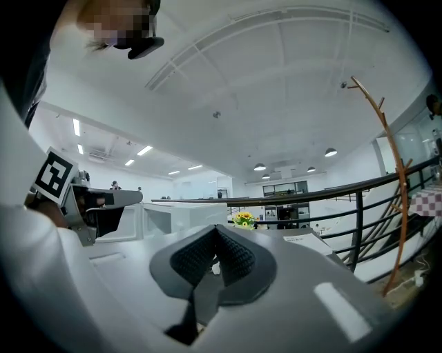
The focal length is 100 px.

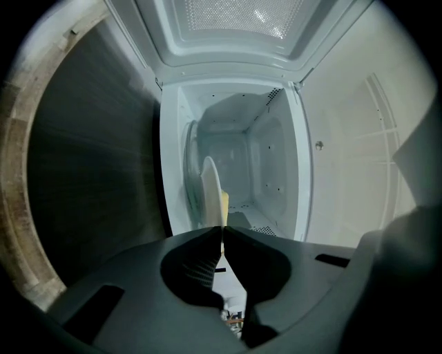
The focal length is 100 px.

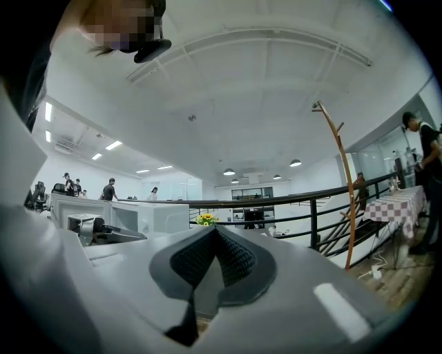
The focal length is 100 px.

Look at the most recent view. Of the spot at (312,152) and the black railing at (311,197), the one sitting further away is the spot at (312,152).
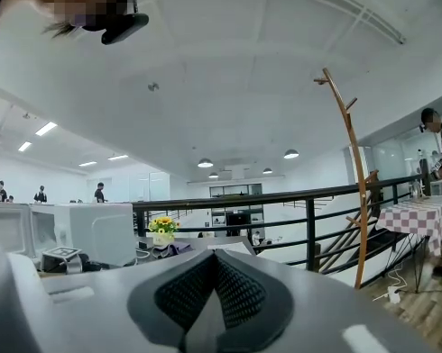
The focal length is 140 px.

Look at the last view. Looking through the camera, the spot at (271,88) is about 9.6 ft away.
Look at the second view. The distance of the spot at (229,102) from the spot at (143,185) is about 0.8 ft.
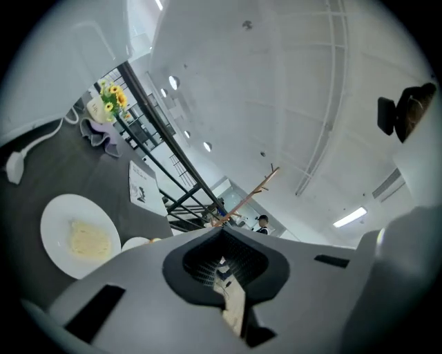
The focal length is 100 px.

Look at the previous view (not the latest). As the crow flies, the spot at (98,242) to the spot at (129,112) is 10.7 ft.
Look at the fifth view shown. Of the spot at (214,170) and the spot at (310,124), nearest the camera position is the spot at (310,124).
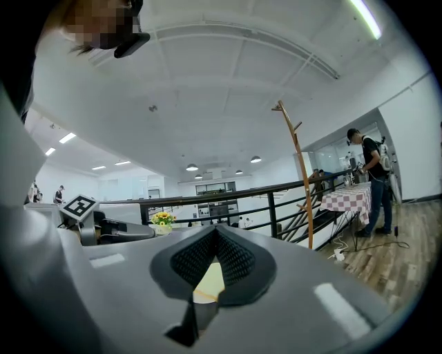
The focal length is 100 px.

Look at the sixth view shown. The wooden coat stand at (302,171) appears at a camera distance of 2.0 ft.
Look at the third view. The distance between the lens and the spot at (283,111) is 8.8 ft.
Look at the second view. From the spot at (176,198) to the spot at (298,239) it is 0.7 ft.
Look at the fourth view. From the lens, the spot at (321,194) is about 3.2 ft away.
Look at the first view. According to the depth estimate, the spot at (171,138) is 7.7 ft from the camera.
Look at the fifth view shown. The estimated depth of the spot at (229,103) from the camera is 10.8 ft.
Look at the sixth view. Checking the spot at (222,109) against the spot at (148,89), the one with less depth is the spot at (148,89).
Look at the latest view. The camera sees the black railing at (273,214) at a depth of 3.4 ft.
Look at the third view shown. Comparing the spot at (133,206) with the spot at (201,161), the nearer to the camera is the spot at (133,206).
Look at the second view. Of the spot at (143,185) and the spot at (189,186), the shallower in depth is the spot at (143,185).
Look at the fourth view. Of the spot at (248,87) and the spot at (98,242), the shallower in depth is the spot at (98,242).
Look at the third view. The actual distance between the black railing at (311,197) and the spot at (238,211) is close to 23.6 ft.
